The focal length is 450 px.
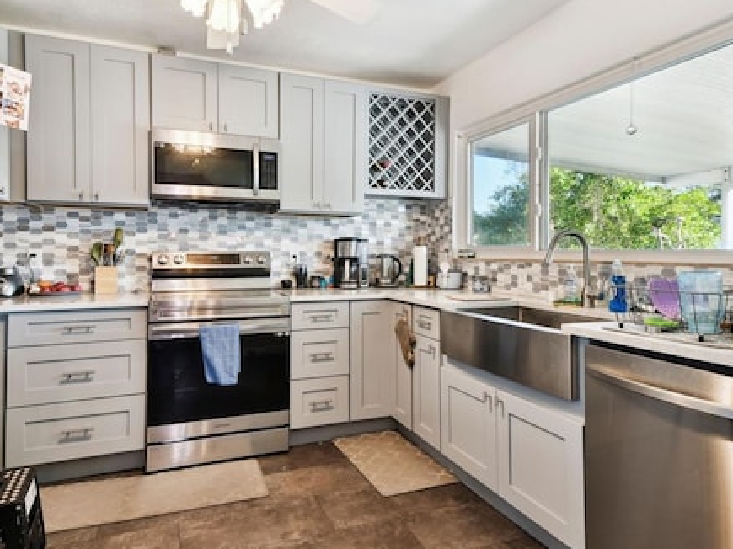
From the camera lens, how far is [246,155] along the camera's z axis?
2827 mm

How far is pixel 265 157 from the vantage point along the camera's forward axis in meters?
2.87

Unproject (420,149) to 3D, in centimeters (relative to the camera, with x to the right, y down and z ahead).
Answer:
(41, -97, 343)

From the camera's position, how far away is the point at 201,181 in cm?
272

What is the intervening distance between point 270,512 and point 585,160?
2387 mm

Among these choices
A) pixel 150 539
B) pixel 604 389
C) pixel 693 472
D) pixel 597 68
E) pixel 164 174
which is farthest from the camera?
pixel 164 174

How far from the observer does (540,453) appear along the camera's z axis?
1.82 m

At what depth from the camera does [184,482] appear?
2.34m

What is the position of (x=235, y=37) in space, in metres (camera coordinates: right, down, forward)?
(-0.52, -0.93, 1.70)

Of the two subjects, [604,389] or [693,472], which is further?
[604,389]

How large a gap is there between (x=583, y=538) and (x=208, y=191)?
8.14 ft

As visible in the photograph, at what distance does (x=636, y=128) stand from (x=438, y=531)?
2.06 meters

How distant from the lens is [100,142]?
2562 mm

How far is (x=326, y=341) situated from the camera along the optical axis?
281cm

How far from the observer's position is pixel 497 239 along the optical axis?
3081 mm

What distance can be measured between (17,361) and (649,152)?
3.21m

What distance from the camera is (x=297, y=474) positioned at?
2447mm

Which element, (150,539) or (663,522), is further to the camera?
(150,539)

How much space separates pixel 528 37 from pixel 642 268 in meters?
1.48

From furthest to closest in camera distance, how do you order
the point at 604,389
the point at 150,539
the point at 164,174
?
the point at 164,174
the point at 150,539
the point at 604,389

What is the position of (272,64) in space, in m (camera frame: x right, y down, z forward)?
(-0.67, -1.48, 3.06)

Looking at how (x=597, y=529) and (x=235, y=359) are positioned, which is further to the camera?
(x=235, y=359)

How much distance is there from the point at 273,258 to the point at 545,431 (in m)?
2.15
